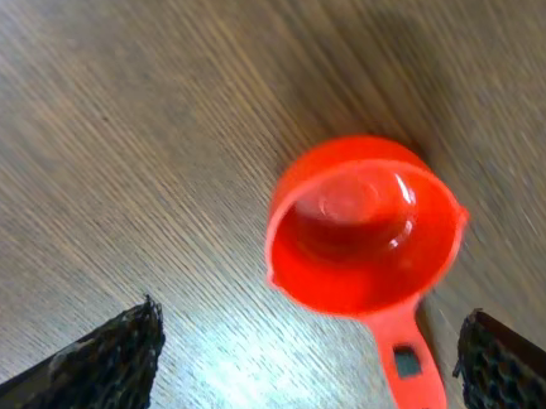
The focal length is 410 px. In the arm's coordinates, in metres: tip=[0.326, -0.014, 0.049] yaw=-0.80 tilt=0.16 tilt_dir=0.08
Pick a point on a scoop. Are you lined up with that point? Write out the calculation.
Scoop: at (365, 224)
Going straight down, the gripper lands at: (300, 232)
Offset right in the image ≈ 0.024 m
Offset up in the image ≈ 0.002 m
Image right, in the arm's axes = (cos(yaw), sin(yaw)) = (cos(-0.80), sin(-0.80)) = (0.697, -0.717)
Image up, in the arm's axes = (-sin(yaw), cos(yaw)) = (0.717, 0.697)
Move = offset right · image right + offset up · image up = 0.024 · (0.697, -0.717) + 0.002 · (0.717, 0.697) = (0.018, -0.016) m
Target = tip + move = (0.326, -0.014) + (0.018, -0.016) = (0.344, -0.030) m
Distance to move = √(0.018² + (-0.016)²) = 0.024 m
Lined up (within 0.02 m)? 0.024 ≥ 0.02, so no
